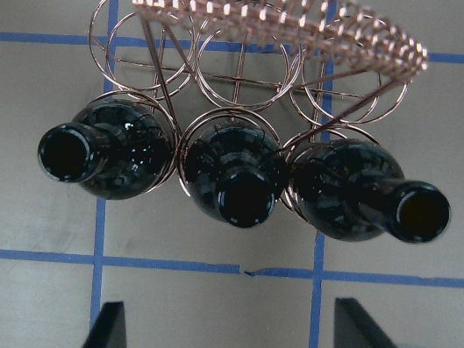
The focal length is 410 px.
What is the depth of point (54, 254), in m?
0.442
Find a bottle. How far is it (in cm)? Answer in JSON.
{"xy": [354, 193], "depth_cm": 24.2}
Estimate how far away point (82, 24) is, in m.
0.440
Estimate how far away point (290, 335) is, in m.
0.435
